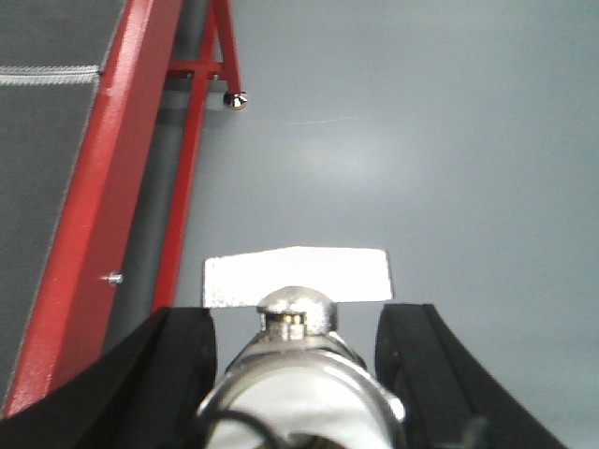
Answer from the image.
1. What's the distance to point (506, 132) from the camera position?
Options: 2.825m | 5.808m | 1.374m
1.374m
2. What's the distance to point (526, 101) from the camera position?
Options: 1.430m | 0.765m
1.430m
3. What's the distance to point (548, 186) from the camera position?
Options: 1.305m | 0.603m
1.305m
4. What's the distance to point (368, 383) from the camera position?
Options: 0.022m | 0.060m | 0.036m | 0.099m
0.099m
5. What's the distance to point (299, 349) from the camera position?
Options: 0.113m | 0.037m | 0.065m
0.113m
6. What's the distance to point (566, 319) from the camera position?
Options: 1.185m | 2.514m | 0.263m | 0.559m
1.185m
